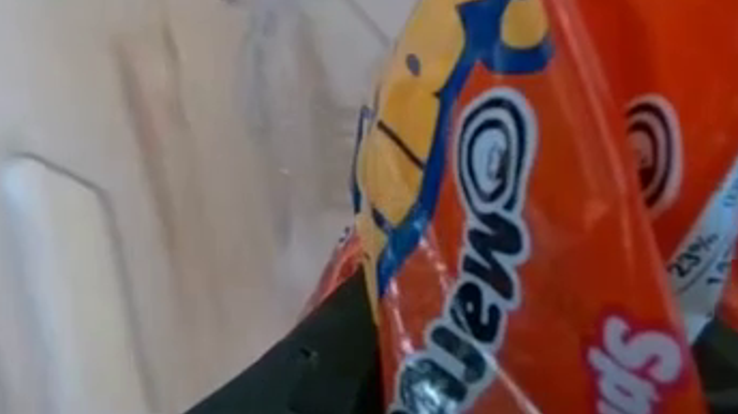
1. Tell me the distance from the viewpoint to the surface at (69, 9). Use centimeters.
20.9
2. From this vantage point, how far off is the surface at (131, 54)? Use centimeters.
20.8
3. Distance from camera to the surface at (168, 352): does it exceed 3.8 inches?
yes
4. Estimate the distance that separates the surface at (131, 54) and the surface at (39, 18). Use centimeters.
3.1
